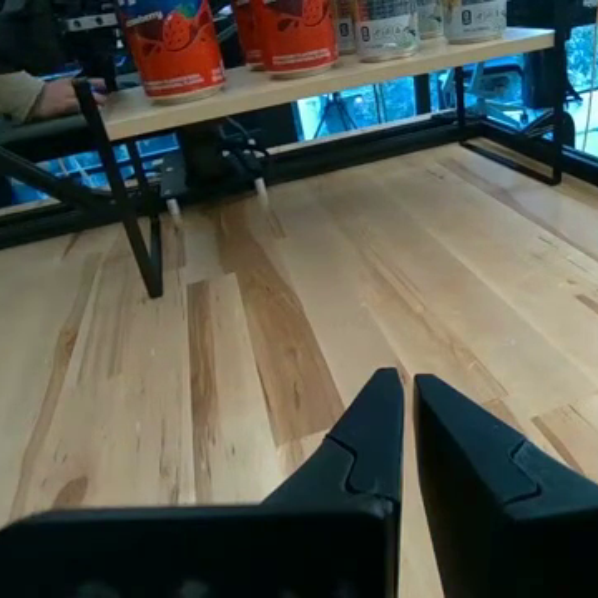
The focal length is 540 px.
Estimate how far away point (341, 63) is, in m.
0.47
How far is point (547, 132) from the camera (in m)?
0.63
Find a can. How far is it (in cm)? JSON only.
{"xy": [170, 34], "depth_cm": 39.4}
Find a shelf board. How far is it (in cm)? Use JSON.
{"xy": [137, 117], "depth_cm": 40.0}
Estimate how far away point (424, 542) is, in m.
0.23
